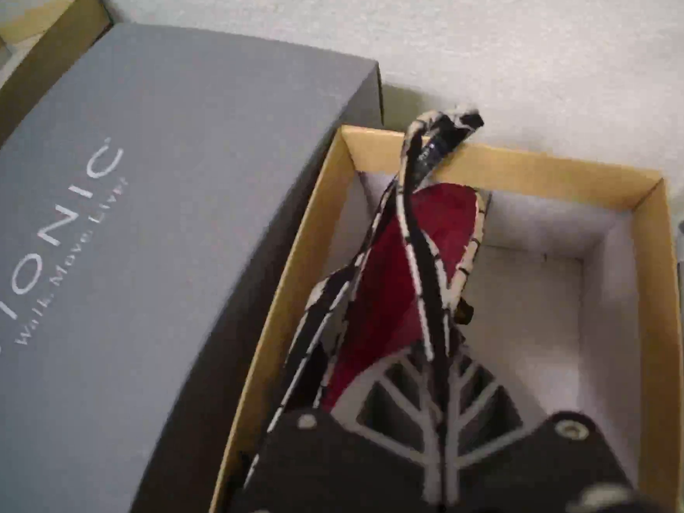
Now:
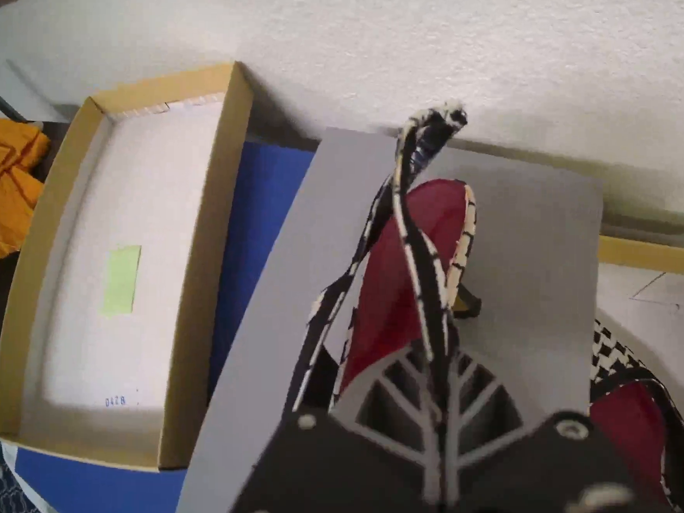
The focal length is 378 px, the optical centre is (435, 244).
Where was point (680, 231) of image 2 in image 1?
hidden
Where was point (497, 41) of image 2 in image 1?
out of view
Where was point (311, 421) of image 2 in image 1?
on the gripper
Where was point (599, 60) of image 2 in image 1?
out of view
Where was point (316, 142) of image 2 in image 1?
hidden
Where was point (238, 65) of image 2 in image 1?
out of view
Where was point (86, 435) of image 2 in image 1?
out of view
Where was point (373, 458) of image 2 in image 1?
on the gripper
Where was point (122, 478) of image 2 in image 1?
out of view
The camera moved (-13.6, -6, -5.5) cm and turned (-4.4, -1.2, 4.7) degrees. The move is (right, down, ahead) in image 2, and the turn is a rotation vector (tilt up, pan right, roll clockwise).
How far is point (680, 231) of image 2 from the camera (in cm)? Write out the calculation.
Same point in image 1: hidden, so can't triangulate
Depth ≈ 37.7 cm
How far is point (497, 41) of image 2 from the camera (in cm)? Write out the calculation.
Same point in image 1: out of view, so can't triangulate
Depth ≈ 22.6 cm
